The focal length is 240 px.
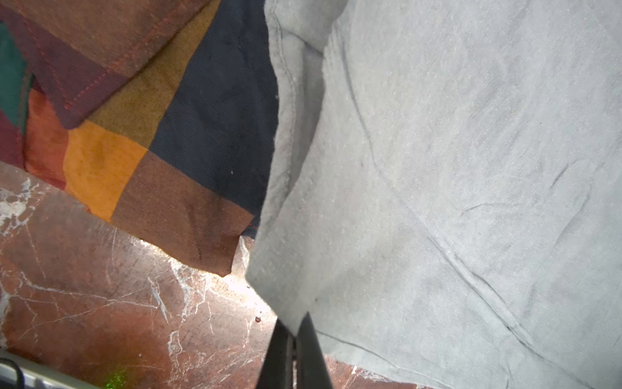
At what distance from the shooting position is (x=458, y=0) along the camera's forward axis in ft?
0.511

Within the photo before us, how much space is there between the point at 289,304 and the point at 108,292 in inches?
5.49

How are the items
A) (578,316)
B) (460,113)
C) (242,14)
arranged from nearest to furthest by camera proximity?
(242,14) < (460,113) < (578,316)

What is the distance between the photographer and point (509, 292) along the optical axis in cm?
22.7

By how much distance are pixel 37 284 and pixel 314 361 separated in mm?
185

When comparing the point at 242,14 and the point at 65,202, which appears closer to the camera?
the point at 242,14

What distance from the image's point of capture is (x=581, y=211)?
24.1 centimetres

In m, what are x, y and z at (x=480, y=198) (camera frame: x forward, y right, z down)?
(0.195, 0.130, 0.002)

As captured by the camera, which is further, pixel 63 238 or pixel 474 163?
pixel 474 163

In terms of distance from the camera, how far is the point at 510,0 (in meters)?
0.175

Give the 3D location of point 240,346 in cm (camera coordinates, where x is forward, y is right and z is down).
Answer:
(18.1, -5.3, 10.6)

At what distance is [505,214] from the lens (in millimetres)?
208

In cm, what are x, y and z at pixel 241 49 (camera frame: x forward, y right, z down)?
(11.8, -3.5, -6.8)

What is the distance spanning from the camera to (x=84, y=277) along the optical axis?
147 mm

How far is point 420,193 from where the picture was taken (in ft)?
0.574

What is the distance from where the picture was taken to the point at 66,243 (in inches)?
5.60

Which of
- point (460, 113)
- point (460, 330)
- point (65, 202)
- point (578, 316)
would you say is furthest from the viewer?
point (578, 316)

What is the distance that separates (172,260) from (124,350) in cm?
6.5

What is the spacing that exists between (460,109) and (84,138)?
0.222 meters

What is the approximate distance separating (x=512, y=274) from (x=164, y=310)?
0.926 feet

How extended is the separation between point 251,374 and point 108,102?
0.192m

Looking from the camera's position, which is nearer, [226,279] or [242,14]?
[242,14]

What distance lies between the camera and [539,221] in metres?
0.224
